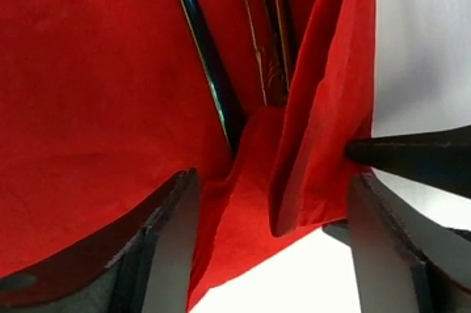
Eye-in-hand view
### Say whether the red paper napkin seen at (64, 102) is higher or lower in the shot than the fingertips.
higher

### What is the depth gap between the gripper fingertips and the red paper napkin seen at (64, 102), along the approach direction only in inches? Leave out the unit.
0.8

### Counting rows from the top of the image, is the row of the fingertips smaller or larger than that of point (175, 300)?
smaller

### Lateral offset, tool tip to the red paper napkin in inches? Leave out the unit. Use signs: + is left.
2.4

